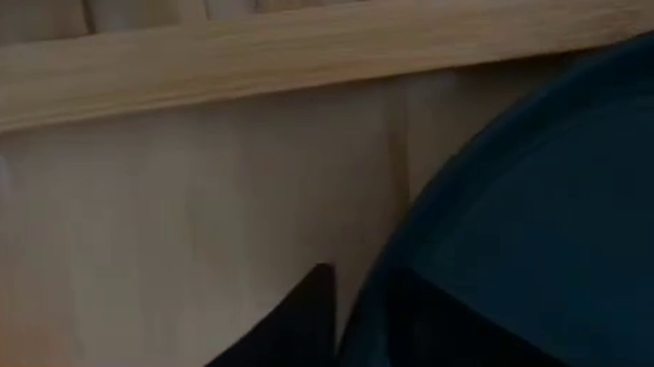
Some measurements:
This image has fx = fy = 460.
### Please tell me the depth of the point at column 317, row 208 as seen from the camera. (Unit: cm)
12.2 cm.

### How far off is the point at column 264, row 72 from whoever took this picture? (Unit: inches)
4.2 in.

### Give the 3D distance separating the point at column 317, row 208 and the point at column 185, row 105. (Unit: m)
0.042 m.

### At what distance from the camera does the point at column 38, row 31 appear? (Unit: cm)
10.4 cm.

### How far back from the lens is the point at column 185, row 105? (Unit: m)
0.113 m.

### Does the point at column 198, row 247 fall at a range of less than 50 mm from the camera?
Nope.

